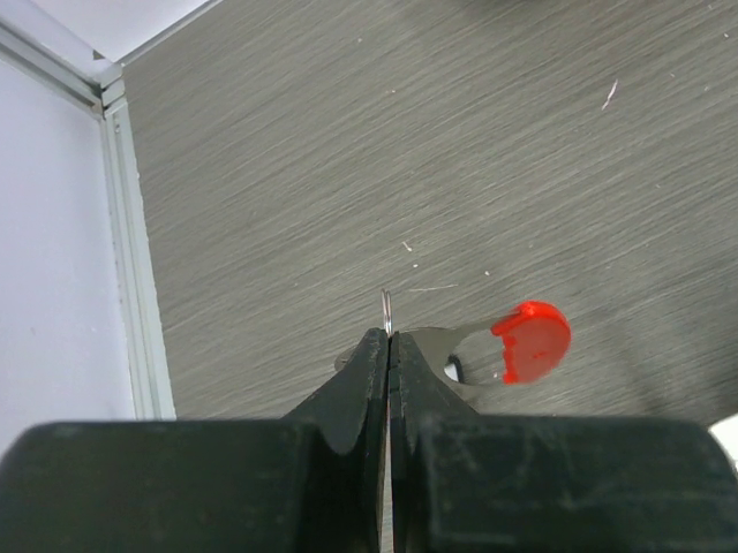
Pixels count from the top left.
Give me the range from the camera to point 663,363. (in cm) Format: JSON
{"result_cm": 29.8}
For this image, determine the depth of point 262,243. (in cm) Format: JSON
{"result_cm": 45.0}
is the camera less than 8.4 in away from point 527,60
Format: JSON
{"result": false}
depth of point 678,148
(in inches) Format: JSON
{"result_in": 12.9}
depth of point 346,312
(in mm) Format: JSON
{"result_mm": 398}
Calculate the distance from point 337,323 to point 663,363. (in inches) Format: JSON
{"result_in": 9.1}
